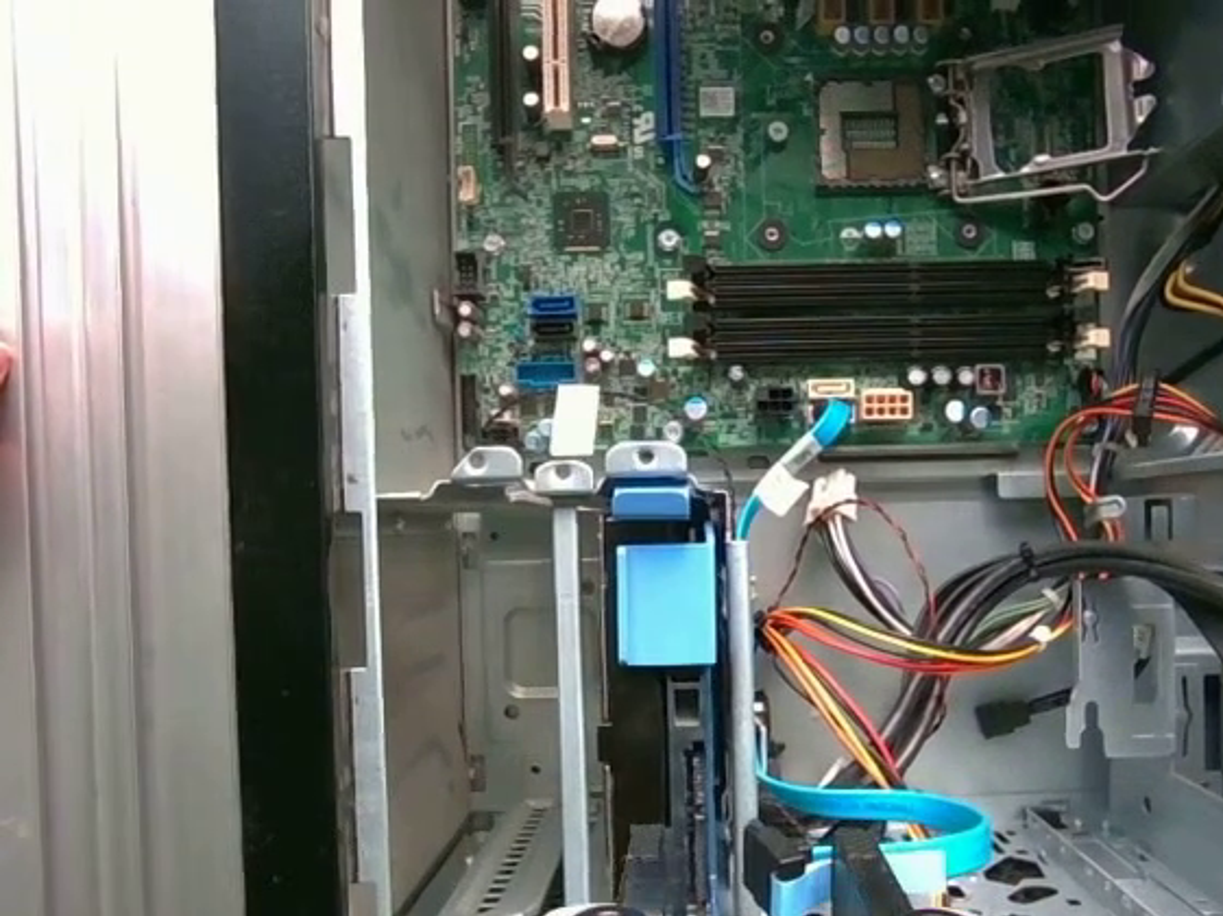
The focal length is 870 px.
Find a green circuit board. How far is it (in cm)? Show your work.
Position in the image: (578, 208)
Edge pixels: (456, 225), (1095, 225)
Size in the image = 1095 − 456 = 639 px
Physical size ≈ 24.3 cm
Distance from the camera = focal length × physical size ÷ size in the image = 870 × 24.3 ÷ 639 = 33.1 cm
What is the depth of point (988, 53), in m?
0.314
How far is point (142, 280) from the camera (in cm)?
34.2
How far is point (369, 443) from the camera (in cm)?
17.6
